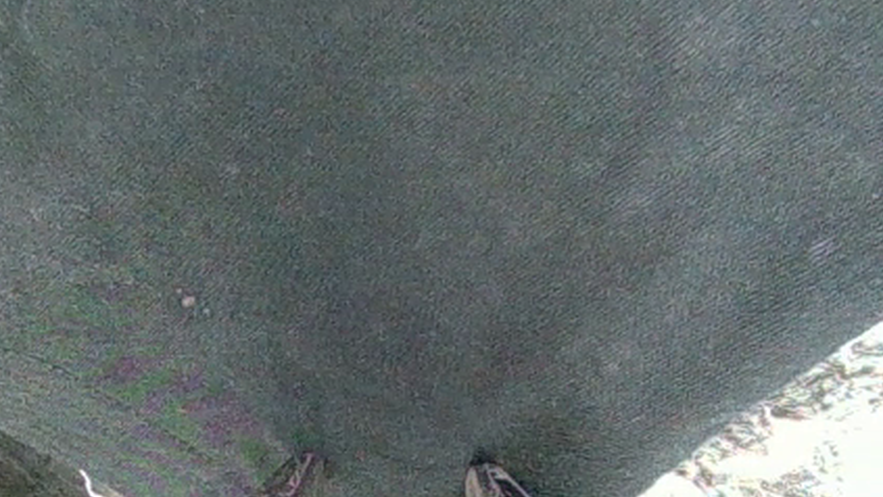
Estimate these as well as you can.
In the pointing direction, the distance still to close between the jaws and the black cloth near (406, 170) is 0.018 meters.
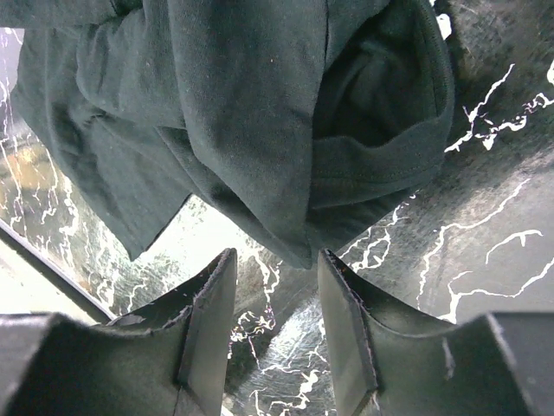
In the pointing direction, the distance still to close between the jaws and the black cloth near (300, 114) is 0.035 meters.
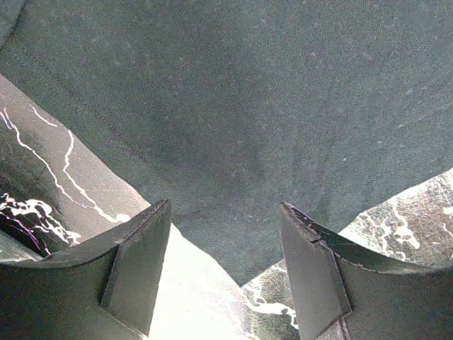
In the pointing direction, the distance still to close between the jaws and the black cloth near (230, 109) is 0.046 meters.
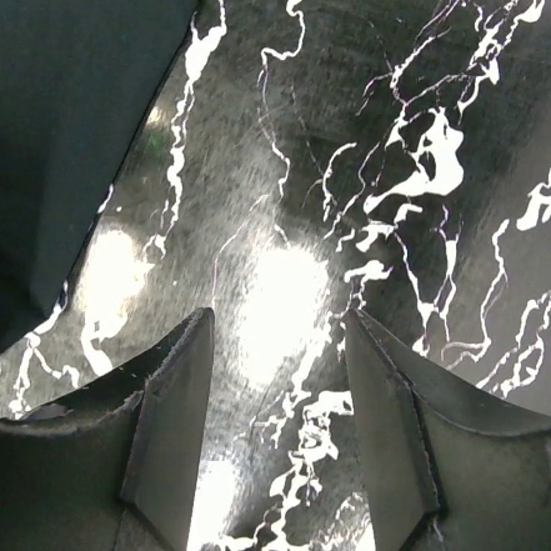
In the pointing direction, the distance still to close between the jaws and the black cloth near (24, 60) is 0.157 meters.
